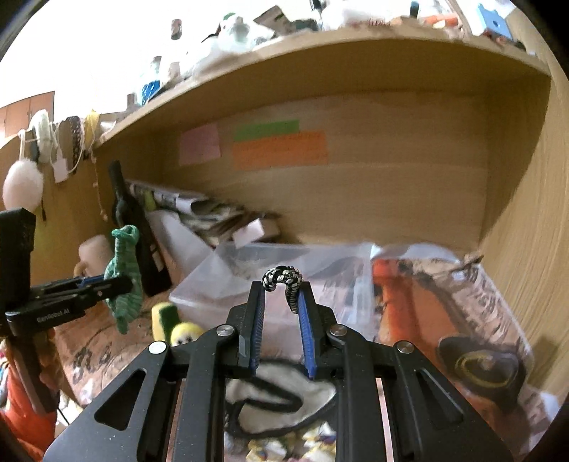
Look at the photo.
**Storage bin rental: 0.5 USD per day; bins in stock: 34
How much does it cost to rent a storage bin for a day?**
0.5 USD

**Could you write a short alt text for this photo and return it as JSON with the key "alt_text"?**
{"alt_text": "Black robot gripper above a cluttered table with a clear plastic bin, a dark bottle and a curved wooden shelf behind"}

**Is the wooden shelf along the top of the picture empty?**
No, there are various items sitting on it.

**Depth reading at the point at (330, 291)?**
about 13.8 in

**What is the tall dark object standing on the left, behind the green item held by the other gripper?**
A dark bottle

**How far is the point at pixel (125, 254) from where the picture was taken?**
about 7.0 in

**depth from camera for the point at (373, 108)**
about 11.9 in

